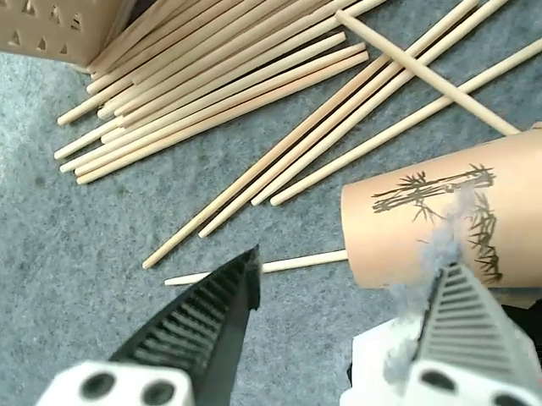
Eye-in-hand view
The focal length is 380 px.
1. hey which is further back, the spot at <207, 313> or the spot at <22, 297>
Answer in a sentence.
The more distant is the spot at <22, 297>.
2. How far away does the spot at <449, 250> sit from the point where this was shot? Measure in m. Round it. Answer in a sentence.
That's 0.15 m.
3. I need to know which of the spot at <494, 316> and the spot at <90, 112> is farther from the camera. Tell me briefly.
Looks like the spot at <90, 112>.
